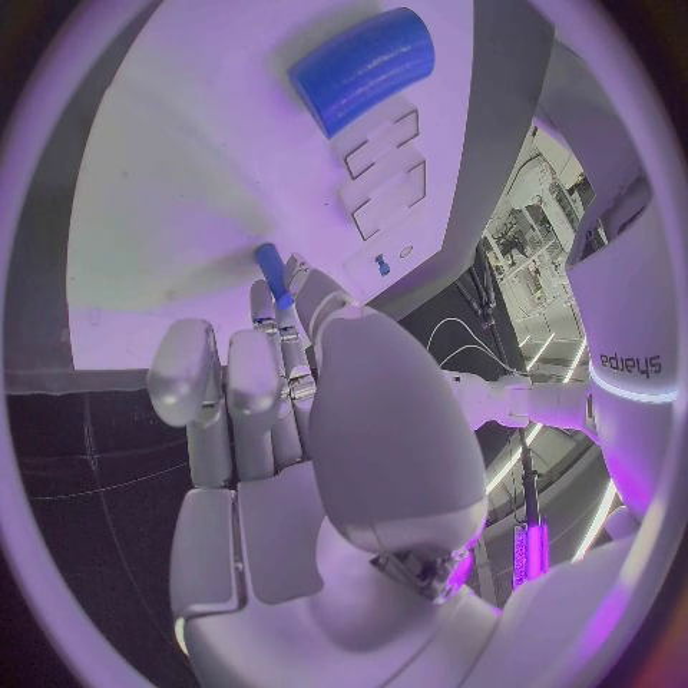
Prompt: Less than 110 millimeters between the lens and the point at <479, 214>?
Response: No

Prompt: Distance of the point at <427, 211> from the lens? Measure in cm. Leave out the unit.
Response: 19.6

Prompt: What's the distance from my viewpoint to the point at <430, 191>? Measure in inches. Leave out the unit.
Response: 6.6

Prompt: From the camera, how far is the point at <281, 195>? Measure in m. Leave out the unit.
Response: 0.111

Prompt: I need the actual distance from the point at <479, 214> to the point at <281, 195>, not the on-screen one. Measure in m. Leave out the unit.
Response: 0.349

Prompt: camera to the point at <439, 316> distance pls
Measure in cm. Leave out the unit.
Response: 69.2

